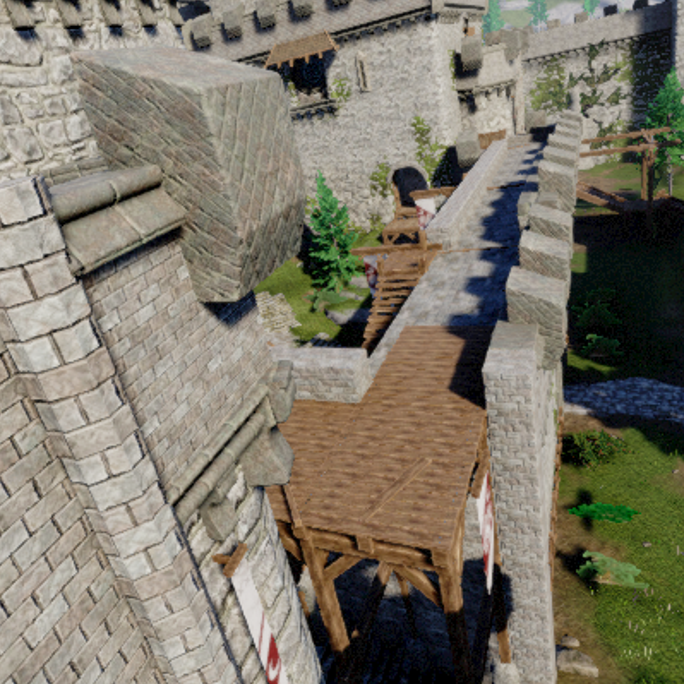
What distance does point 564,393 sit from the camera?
29.7 meters

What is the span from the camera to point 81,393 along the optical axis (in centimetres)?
376

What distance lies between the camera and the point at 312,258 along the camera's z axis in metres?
41.7

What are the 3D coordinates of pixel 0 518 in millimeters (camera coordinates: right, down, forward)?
(-2384, 1224, 3722)

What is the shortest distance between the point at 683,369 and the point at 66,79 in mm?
30812

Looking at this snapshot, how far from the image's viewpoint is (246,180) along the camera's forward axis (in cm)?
454

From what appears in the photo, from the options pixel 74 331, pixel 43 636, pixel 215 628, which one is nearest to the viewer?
pixel 74 331

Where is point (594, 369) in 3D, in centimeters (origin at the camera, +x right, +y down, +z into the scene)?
(1361, 140, 3111)

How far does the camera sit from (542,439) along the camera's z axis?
13626 millimetres

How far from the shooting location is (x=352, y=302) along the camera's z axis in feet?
122

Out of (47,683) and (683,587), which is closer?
(47,683)

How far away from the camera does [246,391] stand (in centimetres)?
580

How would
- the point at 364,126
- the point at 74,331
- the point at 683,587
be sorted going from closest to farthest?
the point at 74,331
the point at 683,587
the point at 364,126

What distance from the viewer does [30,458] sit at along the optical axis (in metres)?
3.91

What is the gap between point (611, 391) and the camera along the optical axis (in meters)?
29.1

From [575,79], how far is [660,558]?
201 ft

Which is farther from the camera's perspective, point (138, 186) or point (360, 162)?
point (360, 162)

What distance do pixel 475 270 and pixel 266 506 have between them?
49.1 ft

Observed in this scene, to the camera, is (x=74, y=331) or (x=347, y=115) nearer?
(x=74, y=331)

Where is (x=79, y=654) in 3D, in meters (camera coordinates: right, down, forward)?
(-2.11, 2.48, 4.37)

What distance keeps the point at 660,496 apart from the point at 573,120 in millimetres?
25833

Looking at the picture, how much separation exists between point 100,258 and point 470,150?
37920mm

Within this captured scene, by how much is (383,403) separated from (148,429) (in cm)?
944
